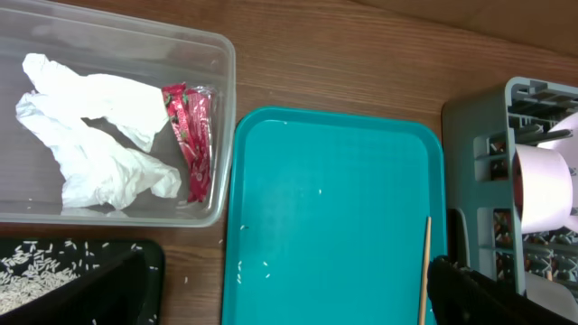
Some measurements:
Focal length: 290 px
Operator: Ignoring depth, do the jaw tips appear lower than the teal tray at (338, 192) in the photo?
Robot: yes
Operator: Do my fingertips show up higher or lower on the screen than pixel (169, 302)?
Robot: higher
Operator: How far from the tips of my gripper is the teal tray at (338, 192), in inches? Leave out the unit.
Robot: 12.1
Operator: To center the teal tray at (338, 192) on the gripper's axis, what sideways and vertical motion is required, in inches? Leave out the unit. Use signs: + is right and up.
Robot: 2.6, -5.4
